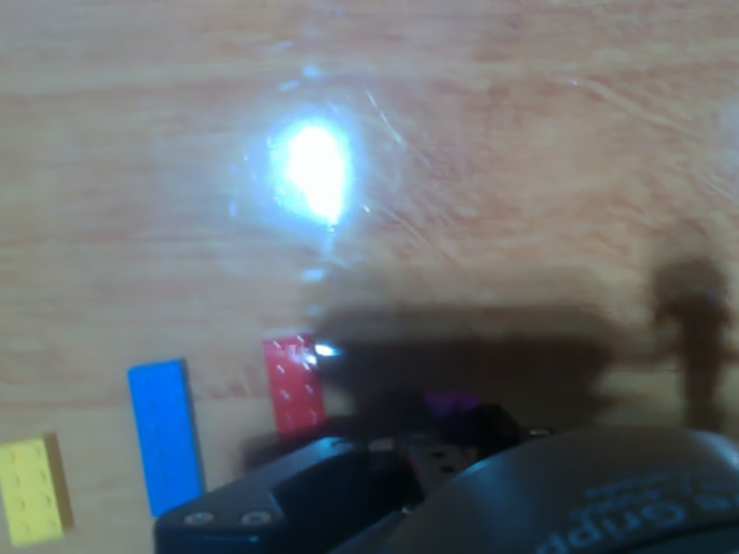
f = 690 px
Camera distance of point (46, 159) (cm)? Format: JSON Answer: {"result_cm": 21.8}
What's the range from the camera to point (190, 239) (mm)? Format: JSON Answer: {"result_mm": 222}
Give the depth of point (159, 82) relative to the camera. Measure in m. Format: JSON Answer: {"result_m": 0.220}
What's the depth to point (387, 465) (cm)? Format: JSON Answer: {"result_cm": 14.5}
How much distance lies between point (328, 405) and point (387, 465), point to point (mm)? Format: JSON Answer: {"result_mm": 85}
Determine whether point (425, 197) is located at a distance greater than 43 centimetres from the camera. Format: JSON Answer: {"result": false}
